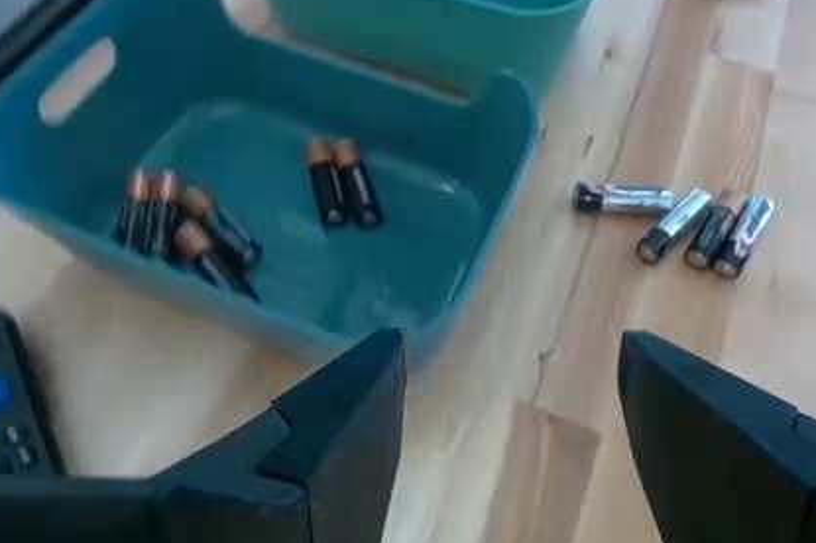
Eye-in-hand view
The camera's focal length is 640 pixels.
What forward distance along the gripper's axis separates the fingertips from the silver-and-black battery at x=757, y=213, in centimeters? 22 cm
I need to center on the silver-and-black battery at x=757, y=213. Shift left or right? Right
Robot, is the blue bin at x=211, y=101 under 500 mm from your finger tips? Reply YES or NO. YES
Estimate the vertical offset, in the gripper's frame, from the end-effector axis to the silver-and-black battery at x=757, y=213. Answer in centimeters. 4 cm down
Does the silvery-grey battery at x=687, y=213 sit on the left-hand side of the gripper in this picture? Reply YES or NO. NO
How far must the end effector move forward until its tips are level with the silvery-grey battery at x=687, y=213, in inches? 8 in
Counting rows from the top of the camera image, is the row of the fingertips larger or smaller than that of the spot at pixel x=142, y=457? Smaller
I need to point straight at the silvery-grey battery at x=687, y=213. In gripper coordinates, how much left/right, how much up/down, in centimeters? 10 cm right, 4 cm down
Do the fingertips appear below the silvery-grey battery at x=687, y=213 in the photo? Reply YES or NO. YES
